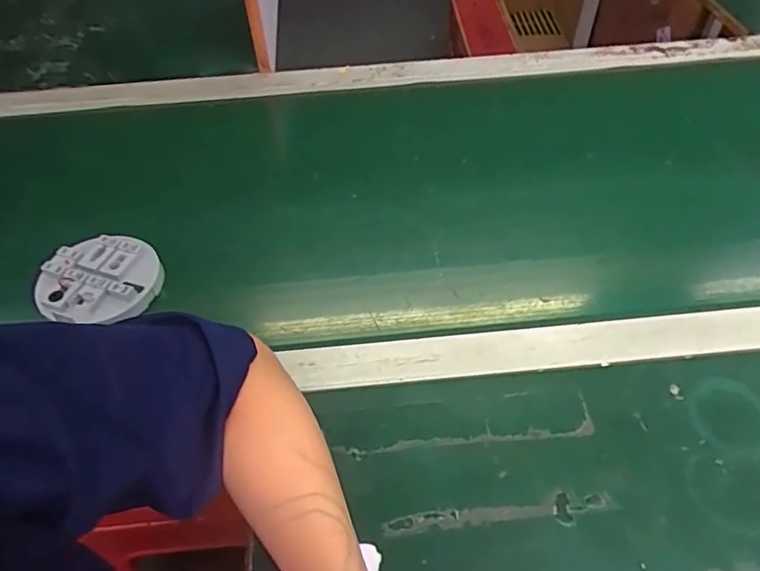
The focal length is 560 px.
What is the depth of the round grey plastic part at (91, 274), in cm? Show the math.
Opposite edges: (35, 281), (164, 280)
Actual size ≈ 11.4 cm
Size in the image = sqrt((164 - 35)^2 + (281 - 280)^2) = 129 px
Depth = focal length * actual size / size in the image = 560 * 11.4 / 129 = 49.5 cm
